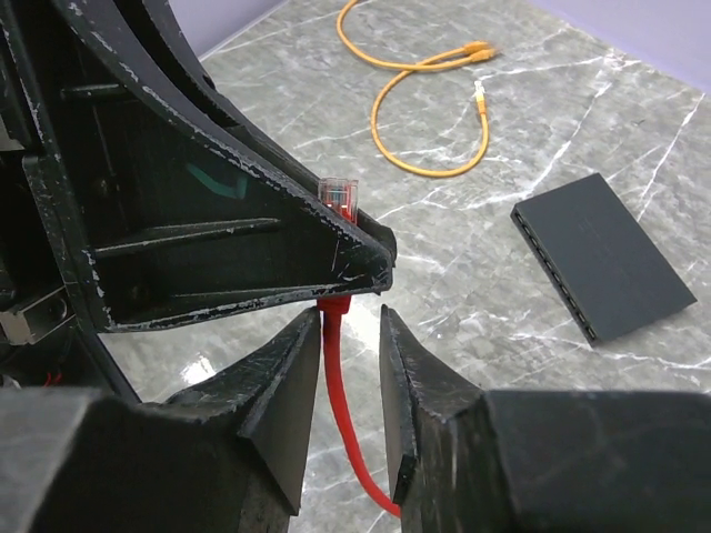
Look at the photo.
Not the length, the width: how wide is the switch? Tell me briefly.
It measures about 10.5 centimeters.
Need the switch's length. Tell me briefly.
That's around 15.8 centimeters.
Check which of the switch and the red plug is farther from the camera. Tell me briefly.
The switch is deeper.
